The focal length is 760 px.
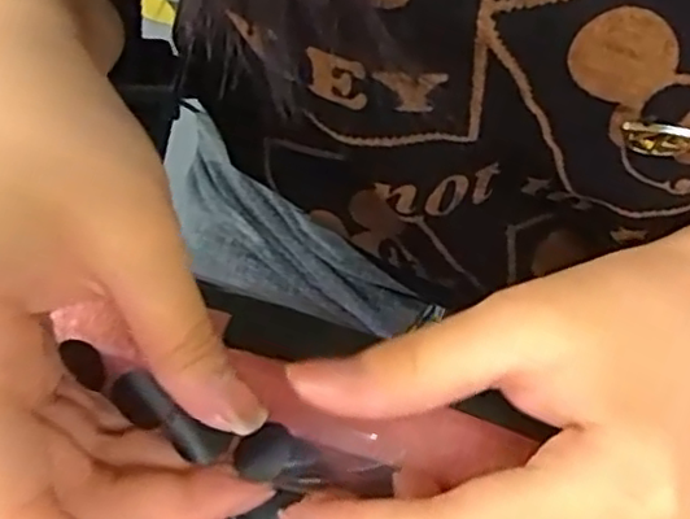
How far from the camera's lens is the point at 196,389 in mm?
177

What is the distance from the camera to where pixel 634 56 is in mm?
156

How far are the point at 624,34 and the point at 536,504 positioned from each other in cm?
9.6

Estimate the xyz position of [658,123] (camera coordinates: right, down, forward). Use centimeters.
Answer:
(7.4, -3.2, 17.0)

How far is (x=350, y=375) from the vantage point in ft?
0.524

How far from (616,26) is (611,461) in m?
0.088

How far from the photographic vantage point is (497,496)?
0.472 feet

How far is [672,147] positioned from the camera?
17.4cm

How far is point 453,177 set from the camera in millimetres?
232

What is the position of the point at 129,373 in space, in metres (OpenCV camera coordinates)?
(-0.047, 0.025, 0.182)

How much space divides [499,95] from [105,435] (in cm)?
12.3

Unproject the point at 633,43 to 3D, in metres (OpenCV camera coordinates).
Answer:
(0.062, -0.046, 0.153)

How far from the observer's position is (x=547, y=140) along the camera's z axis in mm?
199

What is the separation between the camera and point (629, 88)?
16.4cm

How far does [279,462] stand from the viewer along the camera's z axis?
0.179m
